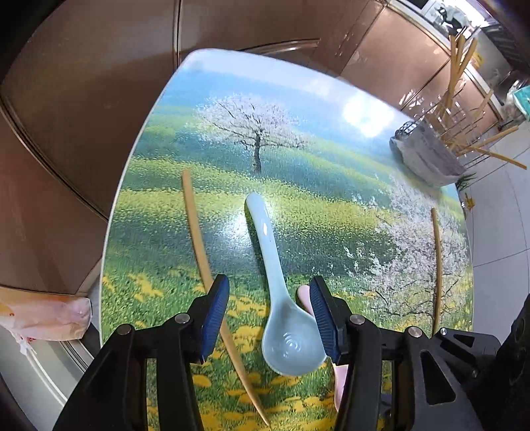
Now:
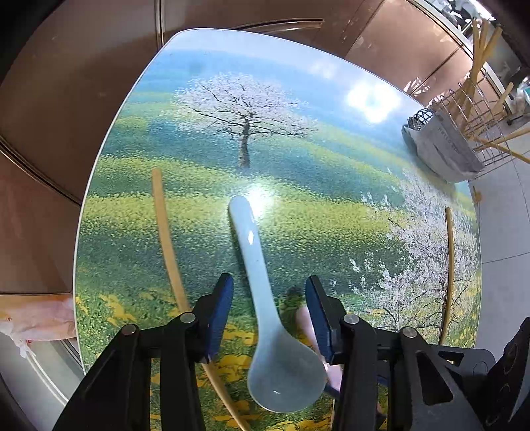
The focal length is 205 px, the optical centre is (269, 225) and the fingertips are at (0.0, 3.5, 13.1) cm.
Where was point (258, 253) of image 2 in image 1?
[271, 238]
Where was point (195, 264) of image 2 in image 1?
[218, 246]
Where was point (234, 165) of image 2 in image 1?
[249, 170]
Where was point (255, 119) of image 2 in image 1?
[264, 133]
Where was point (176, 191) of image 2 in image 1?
[202, 188]
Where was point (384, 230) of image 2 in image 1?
[372, 225]
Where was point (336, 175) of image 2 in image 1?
[330, 179]
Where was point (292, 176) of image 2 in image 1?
[295, 179]
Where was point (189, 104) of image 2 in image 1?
[209, 119]
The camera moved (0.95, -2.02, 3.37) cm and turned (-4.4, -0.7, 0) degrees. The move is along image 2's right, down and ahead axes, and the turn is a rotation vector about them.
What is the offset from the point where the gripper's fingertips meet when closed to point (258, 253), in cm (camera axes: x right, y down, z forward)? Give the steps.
Same point in image 1: (271, 238)
Lens distortion: small
Without the rotation = (271, 238) rotated by (4.4, 0.7, 0) degrees = (274, 222)
Shift in y = 222 - 253 = -31 px
Pixels from centre = 222 - 225 = -3 px
Depth = (focal length * move down - pixels from centre * move ahead) / shift = (205 * (-2.02) - (-3) * 3.37) / (-31) = (-414.1 - (-10.11)) / (-31) = -403.99 / (-31) = 13.0 cm
Right of the camera = (x - centre x) * depth / focal length = (258 - 269) * 13.0 / 205 = -0.7 cm
Down from the camera = (y - centre y) * depth / focal length = (253 - 225) * 13.0 / 205 = 1.8 cm
From the fingertips = (right, down, depth) - fingertips = (-0.7, 1.8, 13.0) - (0.0, 3.5, 13.1) = (-0.7, -1.7, -0.1) cm
If I closed now, would that point be between the fingertips? maybe
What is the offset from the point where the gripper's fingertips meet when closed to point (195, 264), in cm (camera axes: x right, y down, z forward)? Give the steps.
Same point in image 1: (218, 246)
Lens distortion: small
Without the rotation = (218, 246) rotated by (4.4, 0.7, 0) degrees = (221, 230)
Shift in y = 230 - 264 = -34 px
Pixels from centre = 230 - 225 = 5 px
Depth = (focal length * move down - pixels from centre * move ahead) / shift = (205 * (-2.02) - 5 * 3.37) / (-34) = (-414.1 - 16.85) / (-34) = -430.95 / (-34) = 12.7 cm
Right of the camera ~ -4.9 cm
Down from the camera ~ 2.5 cm
From the fingertips = (right, down, depth) - fingertips = (-4.9, 2.5, 12.7) - (0.0, 3.5, 13.1) = (-4.9, -1.0, -0.4) cm
If I closed now, would that point be between the fingertips? maybe
